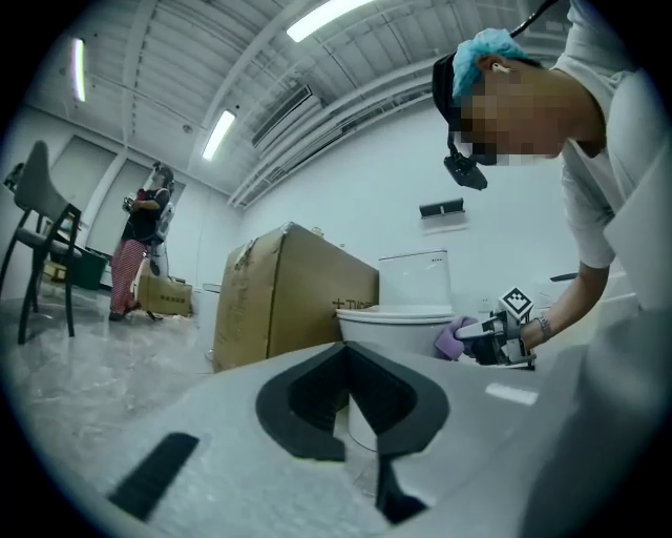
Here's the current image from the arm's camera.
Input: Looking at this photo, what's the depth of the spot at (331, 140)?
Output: Estimated at 6.6 ft.
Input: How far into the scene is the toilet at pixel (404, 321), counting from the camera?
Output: Its depth is about 1.0 ft.
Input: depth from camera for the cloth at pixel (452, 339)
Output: Depth: 0.9 ft.
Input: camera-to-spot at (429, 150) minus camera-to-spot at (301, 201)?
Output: Approximately -3.1 ft.
